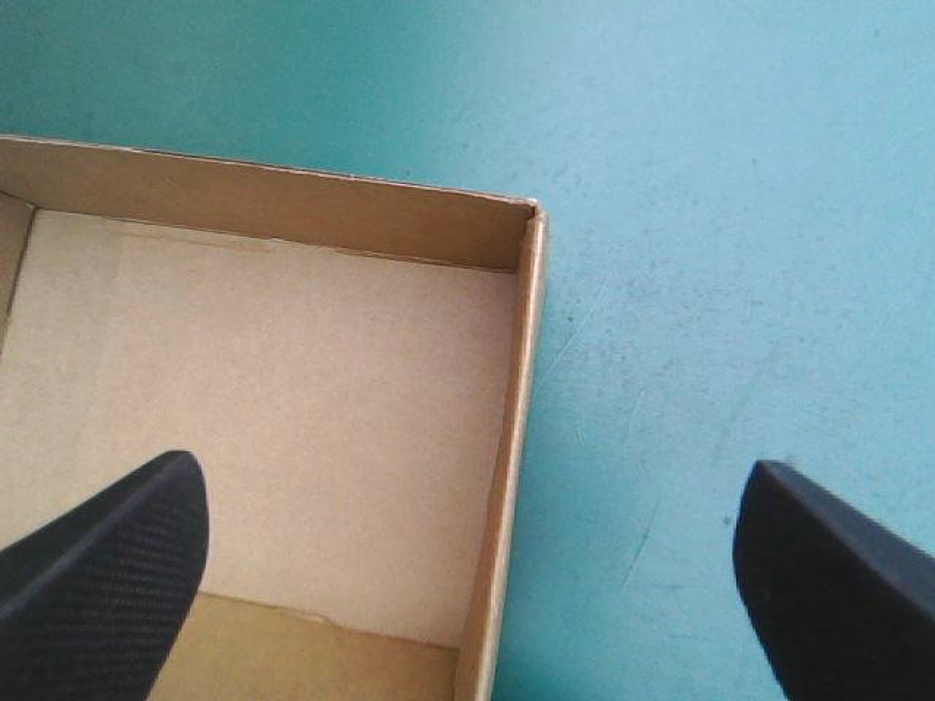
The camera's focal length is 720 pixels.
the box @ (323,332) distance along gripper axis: 0.23 m
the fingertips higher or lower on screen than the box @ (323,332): lower
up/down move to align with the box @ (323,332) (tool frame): down by 0.06 m
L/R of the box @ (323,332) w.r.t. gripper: left
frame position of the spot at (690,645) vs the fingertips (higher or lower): lower
